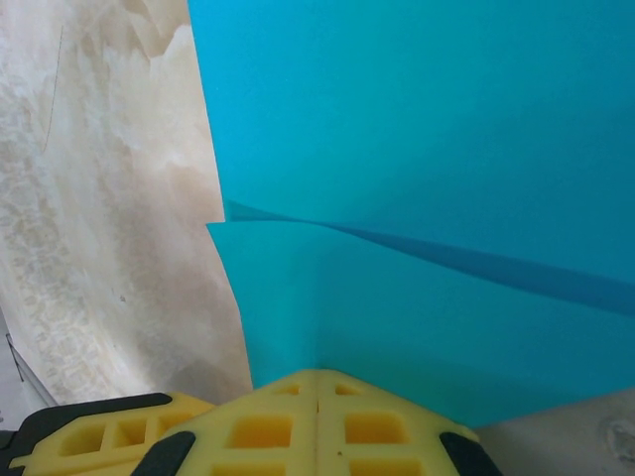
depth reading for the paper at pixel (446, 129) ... 57 mm
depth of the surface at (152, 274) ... 144 mm
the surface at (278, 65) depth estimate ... 77 mm
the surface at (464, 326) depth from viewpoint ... 63 mm
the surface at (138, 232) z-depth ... 142 mm
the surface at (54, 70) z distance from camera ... 156 mm
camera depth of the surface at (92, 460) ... 97 mm
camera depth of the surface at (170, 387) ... 162 mm
